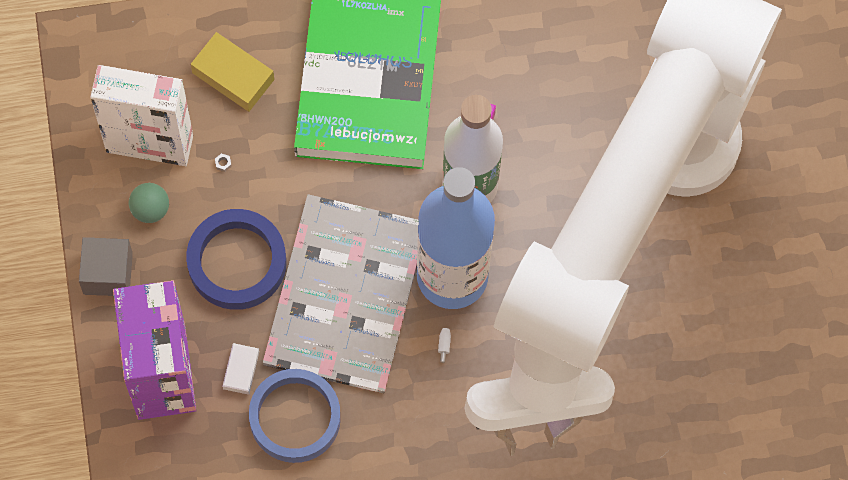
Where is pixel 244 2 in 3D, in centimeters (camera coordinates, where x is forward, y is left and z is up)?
(304.2, 19.6, 25.9)

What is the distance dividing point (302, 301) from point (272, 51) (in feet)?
0.95

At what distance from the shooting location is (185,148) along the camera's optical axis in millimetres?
2949

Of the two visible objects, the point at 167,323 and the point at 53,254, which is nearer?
the point at 167,323

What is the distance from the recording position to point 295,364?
2907 millimetres

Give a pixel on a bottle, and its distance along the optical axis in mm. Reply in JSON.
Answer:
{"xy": [454, 242], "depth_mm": 2746}

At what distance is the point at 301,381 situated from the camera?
290.2 cm

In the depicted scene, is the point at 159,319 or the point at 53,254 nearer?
the point at 159,319

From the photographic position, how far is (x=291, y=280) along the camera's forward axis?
2935 millimetres

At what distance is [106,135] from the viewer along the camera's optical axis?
293.2 centimetres

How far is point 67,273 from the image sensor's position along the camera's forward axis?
9.663 ft

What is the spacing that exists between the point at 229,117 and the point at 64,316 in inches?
37.65

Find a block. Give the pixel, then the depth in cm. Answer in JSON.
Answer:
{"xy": [104, 265], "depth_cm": 289.8}

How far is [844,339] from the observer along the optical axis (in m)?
2.93

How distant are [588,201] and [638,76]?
0.43 metres

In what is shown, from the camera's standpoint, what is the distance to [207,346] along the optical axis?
292.2 cm

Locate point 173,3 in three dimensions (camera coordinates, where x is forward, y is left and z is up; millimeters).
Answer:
(3041, 273, 258)

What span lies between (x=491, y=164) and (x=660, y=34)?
295 mm

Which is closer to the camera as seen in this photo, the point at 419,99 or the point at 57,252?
the point at 419,99
